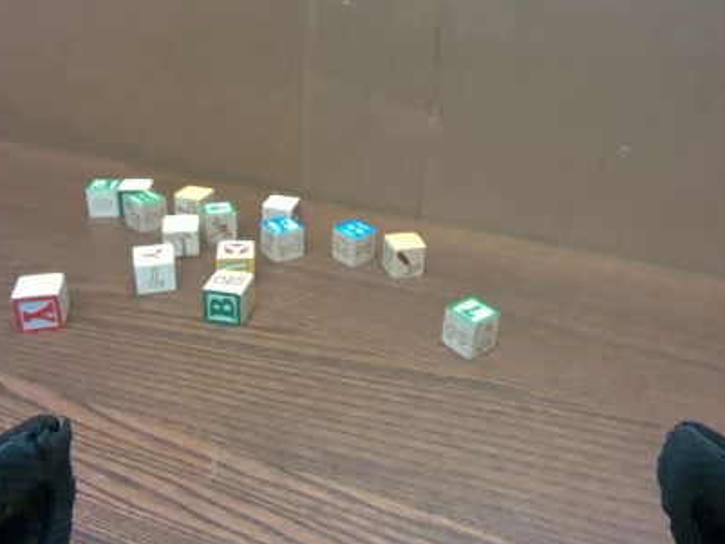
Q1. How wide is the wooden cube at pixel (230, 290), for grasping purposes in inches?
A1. 1.5 in

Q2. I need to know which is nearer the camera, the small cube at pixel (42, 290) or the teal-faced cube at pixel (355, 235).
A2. The small cube

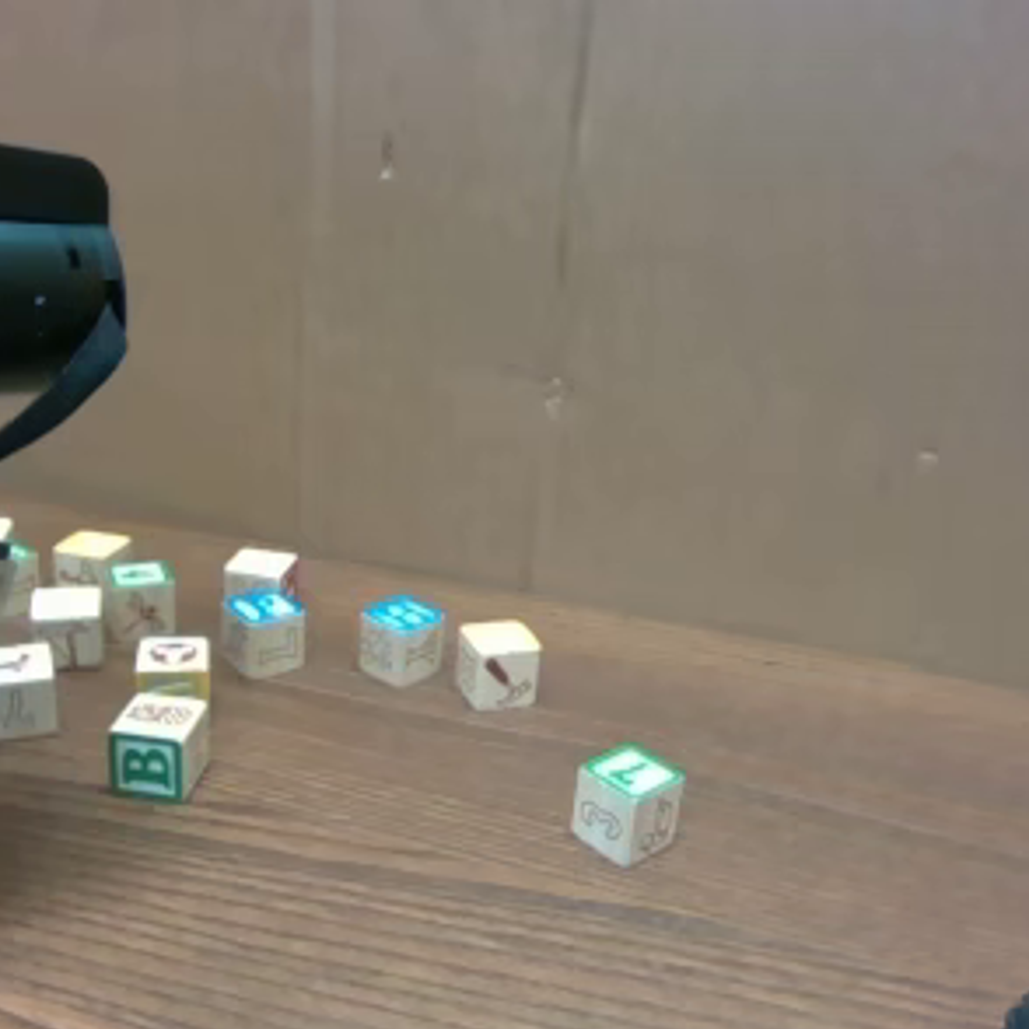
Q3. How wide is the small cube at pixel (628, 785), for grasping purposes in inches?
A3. 1.6 in

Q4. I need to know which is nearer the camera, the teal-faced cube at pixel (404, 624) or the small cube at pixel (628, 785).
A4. The small cube

